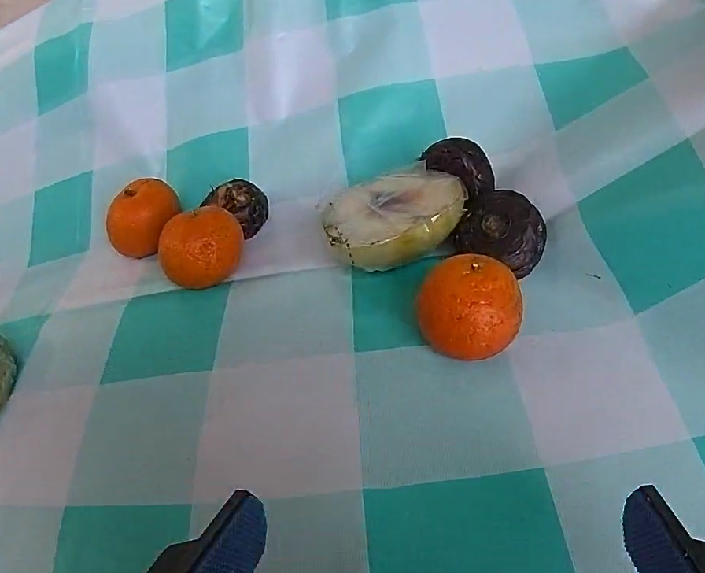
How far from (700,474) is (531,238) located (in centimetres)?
11.4

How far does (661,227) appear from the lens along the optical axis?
15.7 cm

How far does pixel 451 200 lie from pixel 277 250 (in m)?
0.092

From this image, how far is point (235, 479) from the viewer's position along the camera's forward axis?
0.146 metres

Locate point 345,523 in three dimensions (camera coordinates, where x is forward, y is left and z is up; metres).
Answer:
(0.130, 0.004, -0.068)

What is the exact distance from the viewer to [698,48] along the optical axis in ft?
0.546

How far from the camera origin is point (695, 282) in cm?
14.7

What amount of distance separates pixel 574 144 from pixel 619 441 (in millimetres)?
136

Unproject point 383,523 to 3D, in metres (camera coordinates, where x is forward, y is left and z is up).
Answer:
(0.128, -0.007, -0.068)

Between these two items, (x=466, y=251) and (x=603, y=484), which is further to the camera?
(x=466, y=251)

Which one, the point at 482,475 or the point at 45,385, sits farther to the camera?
the point at 45,385

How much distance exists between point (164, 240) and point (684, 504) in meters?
0.234

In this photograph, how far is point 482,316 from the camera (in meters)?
0.155

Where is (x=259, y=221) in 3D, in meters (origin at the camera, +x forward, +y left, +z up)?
(0.251, 0.049, 0.035)

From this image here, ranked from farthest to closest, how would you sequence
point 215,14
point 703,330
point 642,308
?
1. point 215,14
2. point 642,308
3. point 703,330

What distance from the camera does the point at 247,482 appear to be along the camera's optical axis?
0.145 metres

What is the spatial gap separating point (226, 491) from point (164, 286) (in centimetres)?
12.5

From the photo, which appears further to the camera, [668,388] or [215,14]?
[215,14]

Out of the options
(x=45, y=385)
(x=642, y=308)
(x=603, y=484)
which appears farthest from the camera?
(x=45, y=385)

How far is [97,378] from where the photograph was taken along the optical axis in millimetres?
191

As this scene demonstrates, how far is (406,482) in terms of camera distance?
0.137 meters

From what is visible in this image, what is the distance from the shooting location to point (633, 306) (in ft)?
0.558

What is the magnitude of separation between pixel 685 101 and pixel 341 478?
0.640 feet
